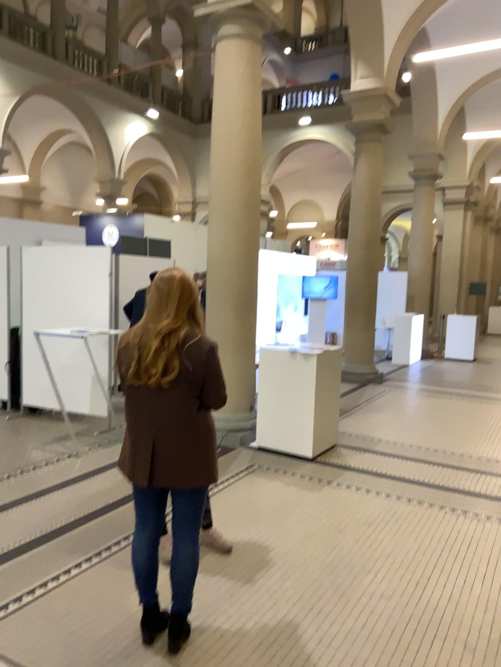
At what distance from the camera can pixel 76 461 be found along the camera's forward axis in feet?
16.3

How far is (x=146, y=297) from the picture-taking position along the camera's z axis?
2381 mm

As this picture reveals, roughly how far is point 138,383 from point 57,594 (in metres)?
1.32

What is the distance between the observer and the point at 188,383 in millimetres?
2273

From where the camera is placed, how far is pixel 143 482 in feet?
7.68

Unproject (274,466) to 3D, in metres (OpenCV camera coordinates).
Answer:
(0.20, 1.18, 4.86)

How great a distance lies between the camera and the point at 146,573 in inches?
96.3

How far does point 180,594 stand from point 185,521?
33 centimetres

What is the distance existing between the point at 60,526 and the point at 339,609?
1841 millimetres

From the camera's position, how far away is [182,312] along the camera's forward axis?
233 cm

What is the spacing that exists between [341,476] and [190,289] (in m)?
2.86

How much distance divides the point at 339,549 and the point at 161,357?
1.90 metres

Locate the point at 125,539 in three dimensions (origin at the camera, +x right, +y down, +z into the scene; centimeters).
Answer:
(-78, 128, 344)

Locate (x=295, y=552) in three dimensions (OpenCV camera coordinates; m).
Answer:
(0.26, 1.33, 3.34)

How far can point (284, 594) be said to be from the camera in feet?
9.49

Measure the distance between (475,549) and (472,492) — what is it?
98 centimetres

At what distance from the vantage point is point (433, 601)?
9.40ft

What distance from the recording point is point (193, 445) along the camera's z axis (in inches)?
91.9
